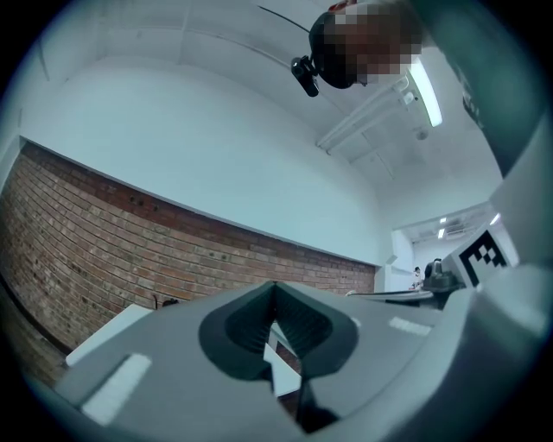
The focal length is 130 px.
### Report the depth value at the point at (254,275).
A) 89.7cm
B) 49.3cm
A

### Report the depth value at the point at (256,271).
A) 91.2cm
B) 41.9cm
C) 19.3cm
A

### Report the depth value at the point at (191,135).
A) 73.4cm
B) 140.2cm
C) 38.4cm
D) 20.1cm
A

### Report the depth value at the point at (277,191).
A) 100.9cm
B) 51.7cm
A

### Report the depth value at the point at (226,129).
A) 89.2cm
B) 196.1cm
A

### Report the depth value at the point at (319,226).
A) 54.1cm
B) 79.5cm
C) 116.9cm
C

